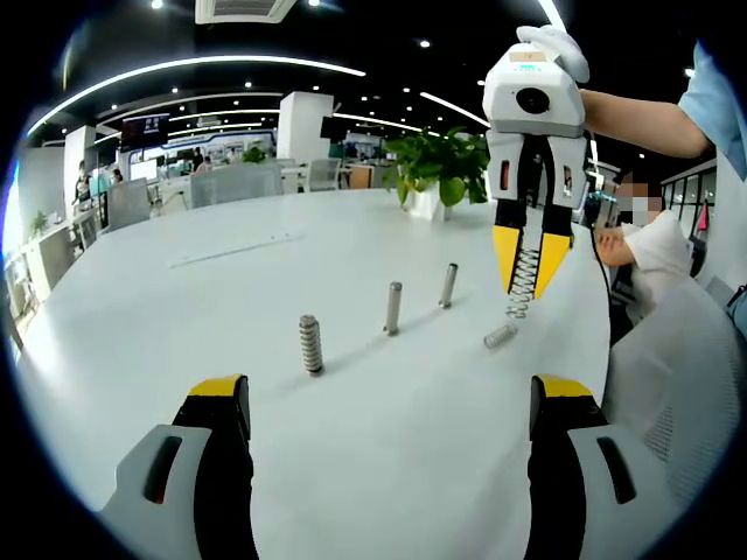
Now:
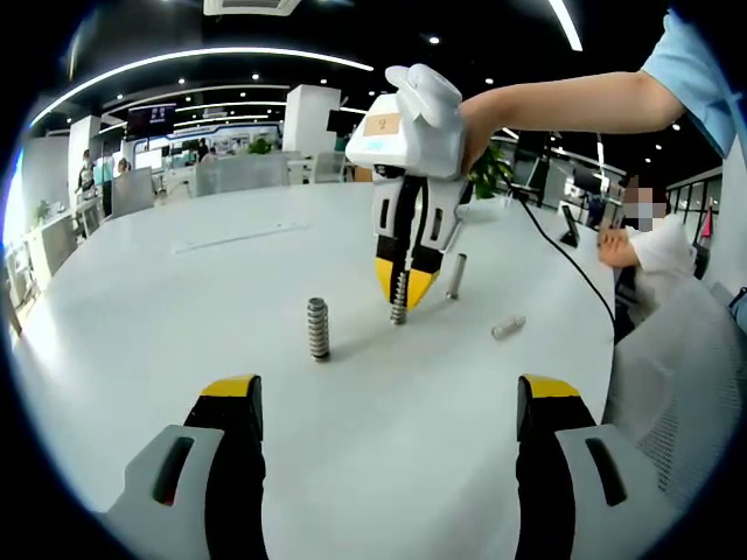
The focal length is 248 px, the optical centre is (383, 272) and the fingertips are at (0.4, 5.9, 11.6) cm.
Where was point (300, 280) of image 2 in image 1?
[294, 292]
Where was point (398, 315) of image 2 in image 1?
[391, 326]
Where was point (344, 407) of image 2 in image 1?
[339, 419]
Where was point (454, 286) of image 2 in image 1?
[447, 295]
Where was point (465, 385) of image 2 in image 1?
[458, 394]
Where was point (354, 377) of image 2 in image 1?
[349, 388]
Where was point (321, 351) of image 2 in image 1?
[315, 366]
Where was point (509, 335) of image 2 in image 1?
[502, 343]
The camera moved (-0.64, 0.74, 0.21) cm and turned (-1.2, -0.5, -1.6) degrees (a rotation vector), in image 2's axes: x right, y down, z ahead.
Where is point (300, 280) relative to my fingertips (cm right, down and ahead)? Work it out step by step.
Same point in image 1: (294, 292)
Lens distortion: small
With the camera's turn undone = (294, 292) rotated by (1.2, 0.5, 1.6) degrees = (296, 284)
Shift in x = 296 - 300 = -4 px, too small to triangulate
Estimated depth: about 31.2 cm
Right of the camera: about -10.9 cm
Down from the camera: about 1.0 cm
Offset = (right, down, depth) - fingertips = (-10.9, 1.0, 31.2) - (0.4, 5.9, 11.6) = (-11.3, -4.9, 19.6) cm
Between the fingers? no
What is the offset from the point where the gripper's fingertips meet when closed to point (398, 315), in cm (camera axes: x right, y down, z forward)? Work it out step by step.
Same point in image 1: (391, 326)
Lens distortion: small
With the camera's turn undone = (391, 326) rotated by (1.2, 0.5, 1.6) degrees = (392, 321)
Shift in x = 392 - 398 = -6 px, too small to triangulate
Estimated depth: about 25.0 cm
Right of the camera = (x - centre x) * depth / focal length = (398 - 383) * 25.0 / 248 = 1.5 cm
Down from the camera = (y - centre y) * depth / focal length = (315 - 272) * 25.0 / 248 = 4.3 cm
Offset = (right, down, depth) - fingertips = (1.5, 4.3, 25.0) - (0.4, 5.9, 11.6) = (1.1, -1.6, 13.4) cm
Between the fingers? no
